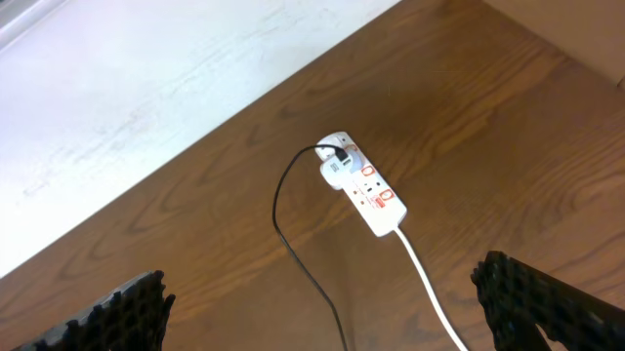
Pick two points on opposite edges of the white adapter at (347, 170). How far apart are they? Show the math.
Physical size ≈ 20.6 cm
Opposite edges: (322, 139), (394, 228)
Apparent size = √((394 - 322)² + (228 - 139)²) = 114 px
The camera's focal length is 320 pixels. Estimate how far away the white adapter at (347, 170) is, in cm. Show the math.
Depth = focal length × physical size / apparent size = 320 × 20.6 / 114 = 57.8 cm
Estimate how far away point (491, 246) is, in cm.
46.2
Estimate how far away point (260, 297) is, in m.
0.55
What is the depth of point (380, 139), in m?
0.59
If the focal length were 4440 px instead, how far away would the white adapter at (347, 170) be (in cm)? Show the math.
Depth = focal length × physical size / apparent size = 4440 × 20.6 / 114 = 802.3 cm
